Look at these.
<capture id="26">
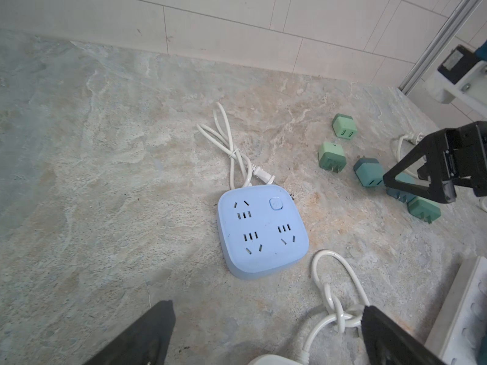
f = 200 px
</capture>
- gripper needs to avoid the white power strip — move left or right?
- Left.
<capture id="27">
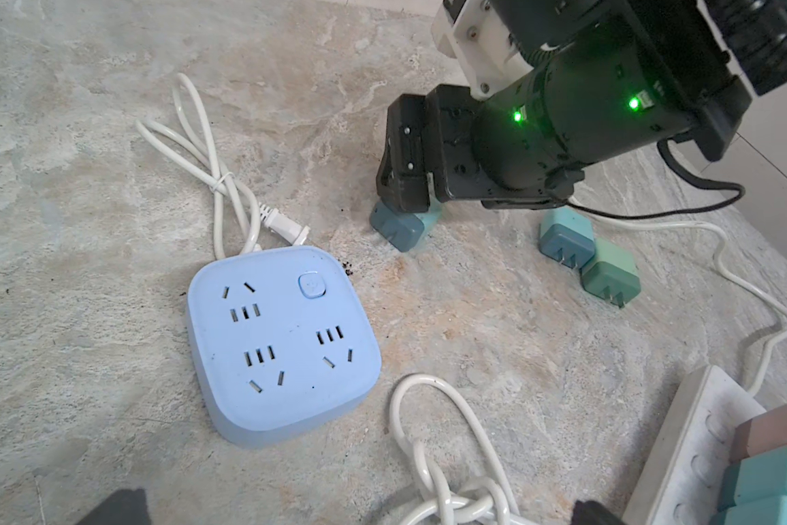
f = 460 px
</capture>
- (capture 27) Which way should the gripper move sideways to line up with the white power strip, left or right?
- Right.
